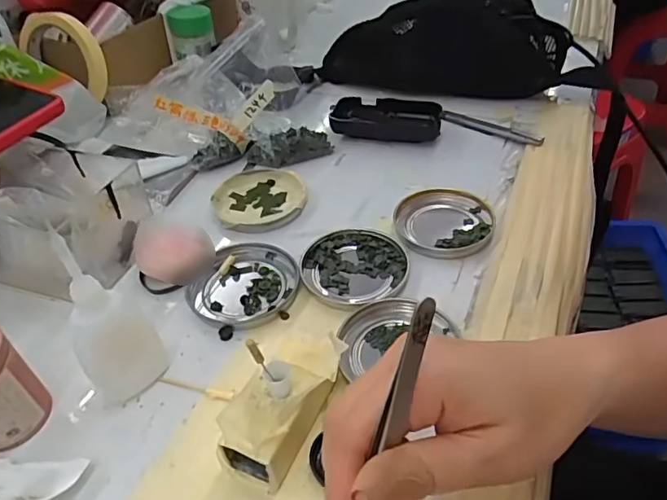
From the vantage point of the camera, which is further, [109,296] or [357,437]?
[109,296]

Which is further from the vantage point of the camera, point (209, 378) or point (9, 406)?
point (209, 378)

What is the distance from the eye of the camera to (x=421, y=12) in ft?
1.882

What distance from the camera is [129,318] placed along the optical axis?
303mm

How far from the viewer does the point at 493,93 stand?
591mm

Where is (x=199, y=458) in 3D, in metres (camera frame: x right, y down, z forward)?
(-0.073, 0.115, 0.293)

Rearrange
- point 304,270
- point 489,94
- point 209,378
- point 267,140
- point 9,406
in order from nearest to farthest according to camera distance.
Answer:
1. point 9,406
2. point 209,378
3. point 304,270
4. point 267,140
5. point 489,94

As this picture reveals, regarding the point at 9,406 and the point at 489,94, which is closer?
the point at 9,406

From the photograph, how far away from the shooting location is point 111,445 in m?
0.303

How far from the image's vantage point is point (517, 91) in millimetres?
576

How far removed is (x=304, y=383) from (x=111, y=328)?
0.371ft

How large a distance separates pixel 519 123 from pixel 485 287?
24.5cm

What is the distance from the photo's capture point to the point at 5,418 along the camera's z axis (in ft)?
0.958

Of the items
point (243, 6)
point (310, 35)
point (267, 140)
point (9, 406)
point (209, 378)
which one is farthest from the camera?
point (310, 35)

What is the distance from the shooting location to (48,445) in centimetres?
30.5

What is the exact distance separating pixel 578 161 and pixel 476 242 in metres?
0.166

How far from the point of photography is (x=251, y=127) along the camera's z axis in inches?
19.31

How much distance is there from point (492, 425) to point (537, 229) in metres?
0.245

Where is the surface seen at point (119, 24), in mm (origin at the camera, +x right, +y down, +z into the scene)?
(-233, -246, 584)

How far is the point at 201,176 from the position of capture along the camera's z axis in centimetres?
49.7

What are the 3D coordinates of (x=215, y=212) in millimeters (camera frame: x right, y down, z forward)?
(-99, -32, 446)

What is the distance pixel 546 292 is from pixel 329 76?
402 millimetres

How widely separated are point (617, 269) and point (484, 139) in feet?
2.354
